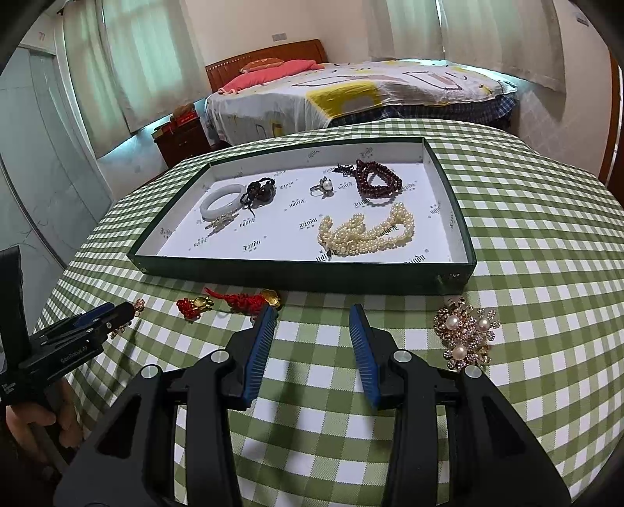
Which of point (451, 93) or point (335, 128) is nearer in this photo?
point (335, 128)

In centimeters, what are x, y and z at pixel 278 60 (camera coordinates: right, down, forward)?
(-31.7, -178.0, 170.3)

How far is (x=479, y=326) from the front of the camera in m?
0.112

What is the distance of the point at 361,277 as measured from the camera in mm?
151

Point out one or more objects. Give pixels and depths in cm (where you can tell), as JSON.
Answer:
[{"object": "dark red beads", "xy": [376, 181]}, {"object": "tray", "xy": [312, 275], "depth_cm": 15.9}, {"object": "white bangle", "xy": [222, 201]}, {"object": "pearl brooch", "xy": [466, 335], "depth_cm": 11.5}, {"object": "pearl strand", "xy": [366, 234]}, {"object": "red knots", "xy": [234, 302], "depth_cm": 17.6}]

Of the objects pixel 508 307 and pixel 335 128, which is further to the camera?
pixel 335 128

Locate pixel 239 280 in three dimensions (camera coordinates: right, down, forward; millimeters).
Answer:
(-59, 24, 189)

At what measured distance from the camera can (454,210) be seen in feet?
0.537

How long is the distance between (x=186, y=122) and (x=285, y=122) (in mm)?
1641

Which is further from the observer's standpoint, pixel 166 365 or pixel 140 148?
pixel 140 148

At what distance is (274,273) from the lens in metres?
0.168

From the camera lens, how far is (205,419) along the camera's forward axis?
0.048m

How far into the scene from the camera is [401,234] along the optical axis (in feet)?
0.645

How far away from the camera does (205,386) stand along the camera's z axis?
6.0 centimetres

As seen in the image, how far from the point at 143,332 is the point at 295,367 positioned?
157mm

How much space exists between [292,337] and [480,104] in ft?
4.072

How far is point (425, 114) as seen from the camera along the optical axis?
65.4cm

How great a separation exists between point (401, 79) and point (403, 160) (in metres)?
0.629
